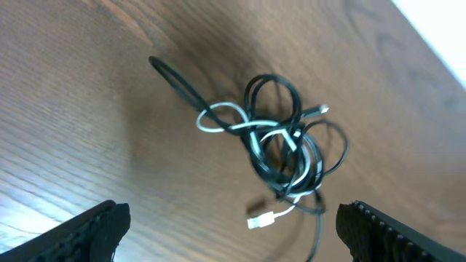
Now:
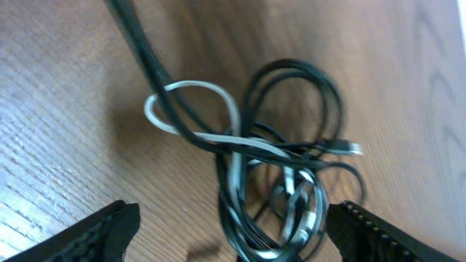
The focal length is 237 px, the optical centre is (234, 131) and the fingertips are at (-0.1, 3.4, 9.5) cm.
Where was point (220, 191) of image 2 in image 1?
[250, 156]
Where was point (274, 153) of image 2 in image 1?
[274, 126]
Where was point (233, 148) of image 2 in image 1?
[248, 130]
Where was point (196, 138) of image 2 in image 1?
[228, 129]
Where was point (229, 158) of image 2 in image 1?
[248, 137]
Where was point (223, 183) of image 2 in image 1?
[250, 151]
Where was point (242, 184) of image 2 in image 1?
[261, 149]
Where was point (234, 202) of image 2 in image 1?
[260, 160]
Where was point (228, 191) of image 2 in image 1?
[255, 155]
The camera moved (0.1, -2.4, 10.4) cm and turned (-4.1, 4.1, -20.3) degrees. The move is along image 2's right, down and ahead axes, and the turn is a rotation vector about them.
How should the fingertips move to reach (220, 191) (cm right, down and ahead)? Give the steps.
Same point in image 1: (250, 156)
Lens distortion: small
Without the rotation = (250, 156) rotated by (4.1, -4.1, 20.3) degrees = (227, 140)
Shift in y = 140 - 191 = -51 px
Pixels from centre = 140 - 131 = 9 px
Depth = (focal length · move down - pixels from centre · move ahead) / shift = (237 · (-2.4) - 9 · 10.4) / (-51) = (-568.8 - 93.6) / (-51) = -662.4 / (-51) = 13.0 cm
Right of the camera = (x - centre x) · depth / focal length = (220 - 234) · 13.0 / 237 = -0.8 cm
Down from the camera = (y - centre y) · depth / focal length = (191 - 131) · 13.0 / 237 = 3.3 cm
Offset = (right, down, depth) - fingertips = (-0.8, 3.3, 13.0) - (-0.1, 3.4, 9.5) = (-0.7, -0.1, 3.5) cm
Is that point where the fingertips would close? no
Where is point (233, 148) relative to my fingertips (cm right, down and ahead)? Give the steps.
Same point in image 1: (248, 130)
Lens distortion: small
Without the rotation = (248, 130) rotated by (4.1, -4.1, 20.3) degrees = (234, 115)
Shift in y = 115 - 148 = -33 px
Pixels from centre = 115 - 131 = -16 px
Depth = (focal length · move down - pixels from centre · move ahead) / shift = (237 · (-2.4) - (-16) · 10.4) / (-33) = (-568.8 - (-166.4)) / (-33) = -402.4 / (-33) = 12.2 cm
Right of the camera = (x - centre x) · depth / focal length = (233 - 234) · 12.2 / 237 = -0.1 cm
Down from the camera = (y - centre y) · depth / focal length = (148 - 131) · 12.2 / 237 = 0.9 cm
Offset = (right, down, depth) - fingertips = (-0.1, 0.9, 12.2) - (-0.1, 3.4, 9.5) = (0.0, -2.5, 2.7) cm
Is that point where the fingertips would close? no
